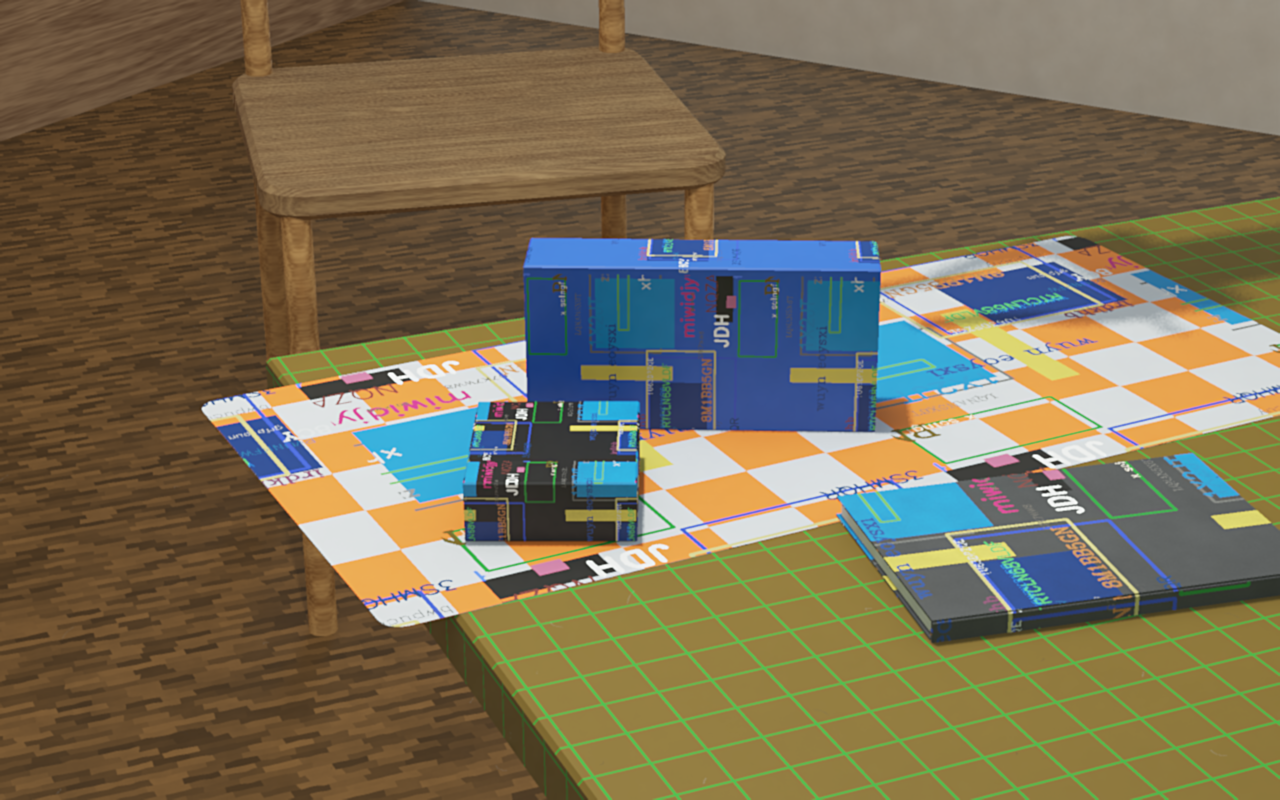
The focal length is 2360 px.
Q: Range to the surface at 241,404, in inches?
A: The distance from the camera to the surface at 241,404 is 46.5 inches.
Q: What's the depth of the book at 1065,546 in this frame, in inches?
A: Relative to the camera, the book at 1065,546 sits at a depth of 39.9 inches.
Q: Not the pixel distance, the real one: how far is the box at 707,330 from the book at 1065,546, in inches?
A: In the real scene, the box at 707,330 and the book at 1065,546 are separated by 8.4 inches, point to point.
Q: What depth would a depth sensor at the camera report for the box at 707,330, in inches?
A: The camera sees the box at 707,330 at a depth of 44.4 inches.
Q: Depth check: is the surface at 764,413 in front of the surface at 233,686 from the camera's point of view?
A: Yes
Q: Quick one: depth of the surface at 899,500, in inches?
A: From the viewpoint of this photo, the surface at 899,500 is 41.5 inches away.
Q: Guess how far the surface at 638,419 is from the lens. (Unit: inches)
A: The surface at 638,419 has a depth from the camera of 43.0 inches.
